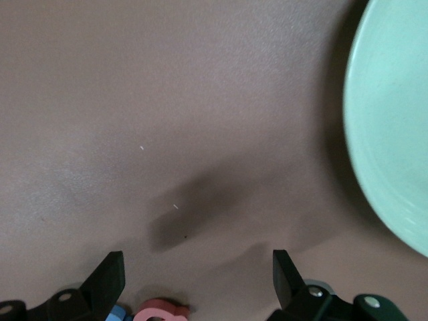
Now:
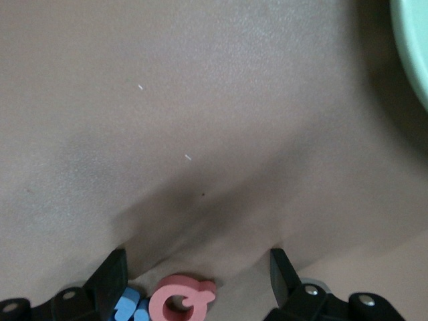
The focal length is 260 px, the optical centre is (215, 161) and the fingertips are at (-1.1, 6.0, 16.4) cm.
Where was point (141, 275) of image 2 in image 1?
[128, 294]
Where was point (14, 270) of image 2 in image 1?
[11, 272]
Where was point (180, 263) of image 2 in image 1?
[161, 289]
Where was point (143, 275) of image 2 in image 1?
[130, 294]
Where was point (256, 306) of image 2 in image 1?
out of view
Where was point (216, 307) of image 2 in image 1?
out of view
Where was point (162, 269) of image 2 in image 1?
[146, 292]
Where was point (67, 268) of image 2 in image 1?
[62, 273]
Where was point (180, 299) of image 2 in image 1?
[158, 319]
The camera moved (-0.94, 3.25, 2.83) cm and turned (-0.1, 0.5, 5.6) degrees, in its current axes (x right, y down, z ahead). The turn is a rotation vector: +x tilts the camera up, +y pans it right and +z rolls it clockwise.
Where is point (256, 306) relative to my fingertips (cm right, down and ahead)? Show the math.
Match in image 1: out of view, so can't triangulate
Estimated depth ≈ 15.1 cm
Right of the camera = (x - centre x) * depth / focal length = (256 - 215) * 15.1 / 260 = 2.4 cm
Down from the camera = (y - centre y) * depth / focal length = (306 - 161) * 15.1 / 260 = 8.4 cm
Offset = (right, down, depth) - fingertips = (2.4, 8.4, 15.1) - (-1.1, 6.0, 16.4) = (3.5, 2.4, -1.3) cm
Would the fingertips close on that exact spot? no
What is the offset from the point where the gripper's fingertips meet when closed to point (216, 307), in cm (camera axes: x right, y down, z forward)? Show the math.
Match in image 1: out of view, so can't triangulate
Estimated depth ≈ 15.2 cm
Right of the camera ≈ 0.0 cm
Down from the camera ≈ 8.7 cm
Offset = (right, down, depth) - fingertips = (0.0, 8.7, 15.2) - (-1.1, 6.0, 16.4) = (1.1, 2.7, -1.2) cm
Would the fingertips close on that exact spot? no
